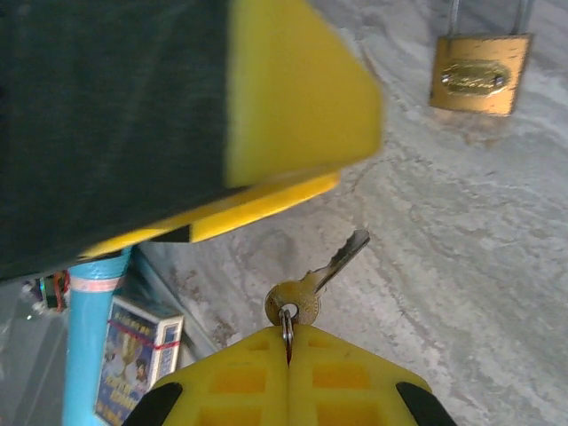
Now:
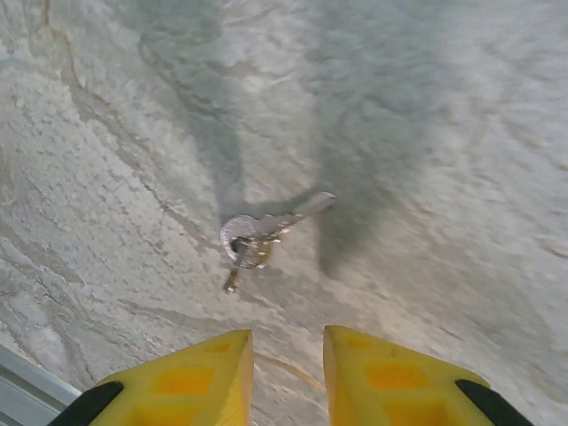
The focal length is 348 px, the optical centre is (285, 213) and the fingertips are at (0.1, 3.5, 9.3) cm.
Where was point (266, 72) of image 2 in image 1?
[498, 238]
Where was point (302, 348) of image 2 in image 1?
out of view
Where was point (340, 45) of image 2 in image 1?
[558, 229]
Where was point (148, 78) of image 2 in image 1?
[411, 229]
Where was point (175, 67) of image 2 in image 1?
[431, 225]
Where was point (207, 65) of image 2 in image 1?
[454, 227]
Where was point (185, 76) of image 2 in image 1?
[437, 232]
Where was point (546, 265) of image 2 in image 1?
out of view
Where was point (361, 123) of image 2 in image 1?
out of view
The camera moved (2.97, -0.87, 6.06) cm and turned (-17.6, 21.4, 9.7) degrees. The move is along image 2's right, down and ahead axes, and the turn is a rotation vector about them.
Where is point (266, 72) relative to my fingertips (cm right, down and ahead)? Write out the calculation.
Match in image 1: (498, 238)
Lens distortion: small
With the camera's turn undone = (498, 238) rotated by (17.6, -21.4, -9.7) degrees = (343, 110)
Disparity in x = 343 - 266 = 77 px
Pixels from centre = 343 - 285 = 58 px
Depth = (focal length * move right - pixels from centre * move ahead) / disparity = (348 * 2.97 - 58 * 6.06) / 77 = (1033.56 - 351.48) / 77 = 682.08 / 77 = 8.9 cm
Right of the camera = (x - centre x) * depth / focal length = (266 - 285) * 8.9 / 348 = -0.5 cm
Down from the camera = (y - centre y) * depth / focal length = (72 - 213) * 8.9 / 348 = -3.6 cm
From the fingertips = (right, down, depth) - fingertips = (-0.5, -3.6, 8.9) - (0.1, 3.5, 9.3) = (-0.6, -7.1, -0.4) cm
Would closing now pinch that exact spot? no
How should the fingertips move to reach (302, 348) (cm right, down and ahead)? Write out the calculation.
Match in image 1: out of view, so can't triangulate
Depth by eye ~ 10.6 cm
Right of the camera = (x - centre x) * depth / focal length = (302 - 285) * 10.6 / 348 = 0.5 cm
Down from the camera = (y - centre y) * depth / focal length = (348 - 213) * 10.6 / 348 = 4.1 cm
From the fingertips = (right, down, depth) - fingertips = (0.5, 4.1, 10.6) - (0.1, 3.5, 9.3) = (0.4, 0.6, 1.3) cm
Would closing now pinch that exact spot? maybe
